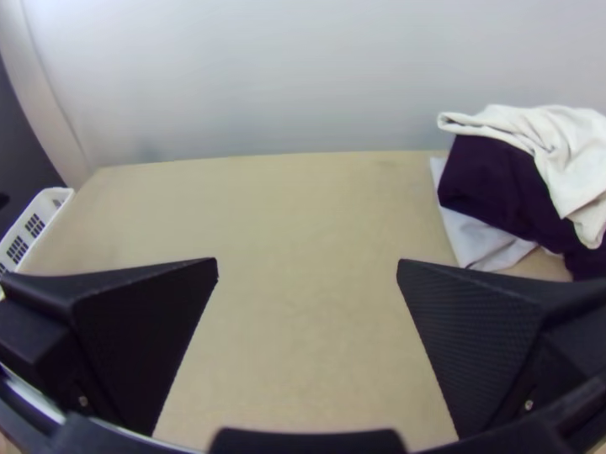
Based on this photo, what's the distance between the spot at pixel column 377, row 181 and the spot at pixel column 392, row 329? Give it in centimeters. 24 cm
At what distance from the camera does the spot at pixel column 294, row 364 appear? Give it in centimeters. Somewhere near 28 cm.
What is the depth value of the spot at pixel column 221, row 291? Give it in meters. 0.37 m or so.
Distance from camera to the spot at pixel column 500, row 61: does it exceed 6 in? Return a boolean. True
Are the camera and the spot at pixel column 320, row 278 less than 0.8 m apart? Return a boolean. True
